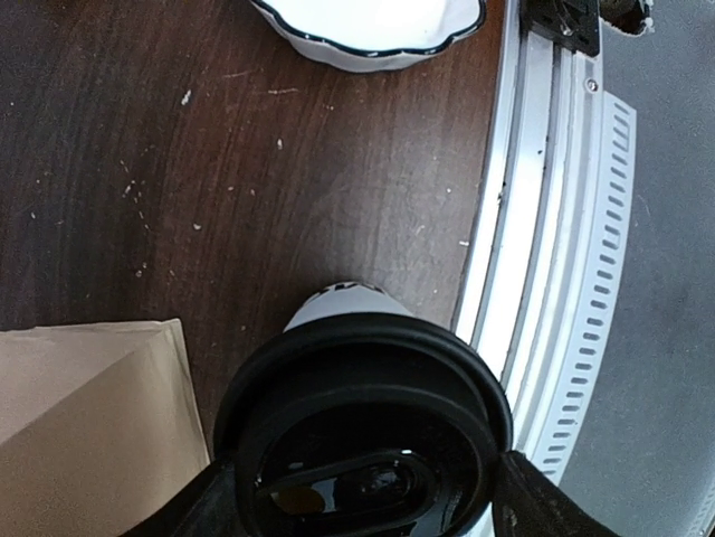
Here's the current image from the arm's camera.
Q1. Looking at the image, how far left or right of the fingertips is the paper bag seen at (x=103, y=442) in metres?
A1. 0.08 m to the left

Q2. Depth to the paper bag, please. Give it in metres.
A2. 0.09 m

